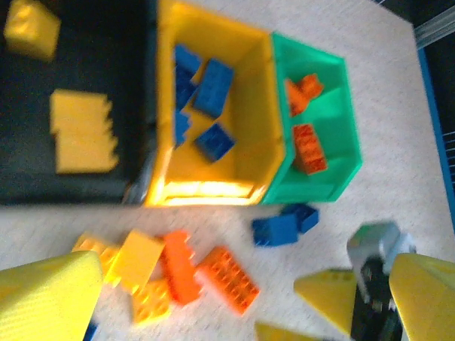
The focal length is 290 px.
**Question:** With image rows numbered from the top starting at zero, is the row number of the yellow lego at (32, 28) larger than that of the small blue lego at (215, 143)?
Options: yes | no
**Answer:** no

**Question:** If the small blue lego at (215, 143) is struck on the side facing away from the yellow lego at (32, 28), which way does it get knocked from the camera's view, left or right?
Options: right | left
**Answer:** left

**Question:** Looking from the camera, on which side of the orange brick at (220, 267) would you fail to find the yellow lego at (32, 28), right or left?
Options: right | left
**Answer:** right

